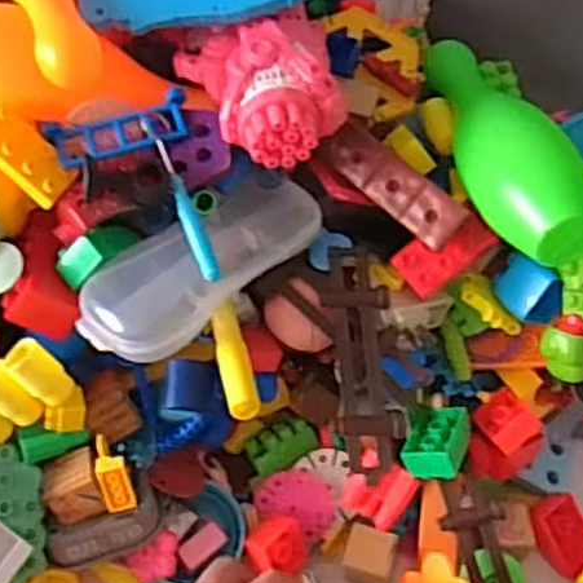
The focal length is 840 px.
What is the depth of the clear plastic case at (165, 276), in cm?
50.9
